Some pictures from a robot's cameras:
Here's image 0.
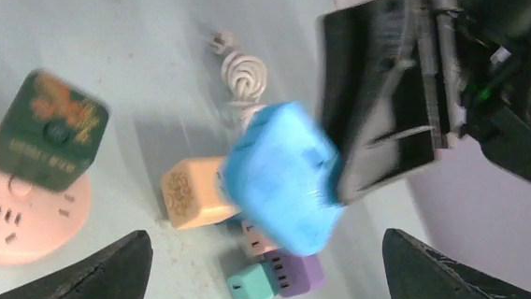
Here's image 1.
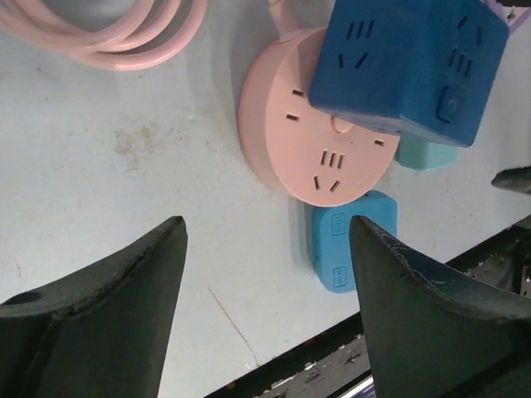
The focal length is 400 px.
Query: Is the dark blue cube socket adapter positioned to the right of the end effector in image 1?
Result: yes
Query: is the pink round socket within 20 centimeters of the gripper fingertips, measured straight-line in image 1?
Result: yes
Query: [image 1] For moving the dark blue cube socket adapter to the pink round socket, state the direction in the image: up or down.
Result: down
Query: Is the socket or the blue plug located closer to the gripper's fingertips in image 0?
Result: blue plug
